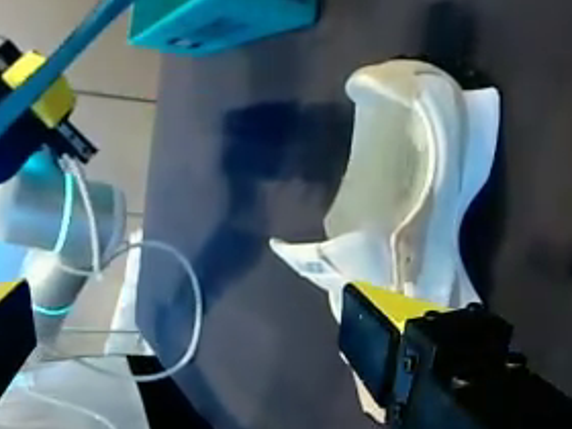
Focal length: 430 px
1. Tell me the distance between the spot at (401, 372) and the spot at (15, 170).
(1) 32.4 centimetres (2) 106.3 centimetres (3) 58.7 centimetres (4) 192.4 centimetres
1
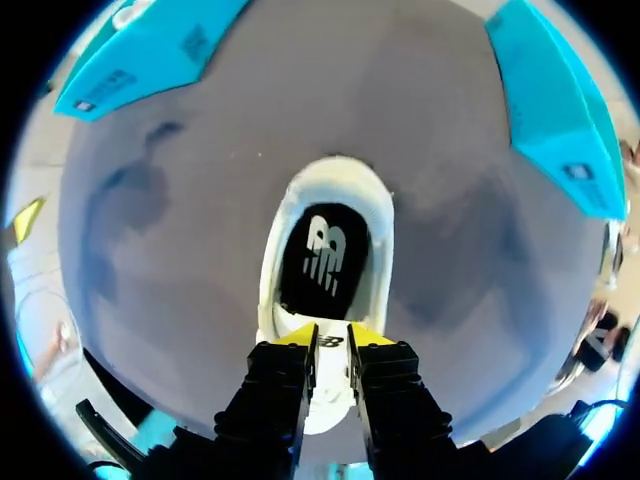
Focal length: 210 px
2. Tell me the distance between the spot at (350, 152) and the spot at (421, 79).
(1) 7.7 centimetres (2) 13.2 centimetres
2
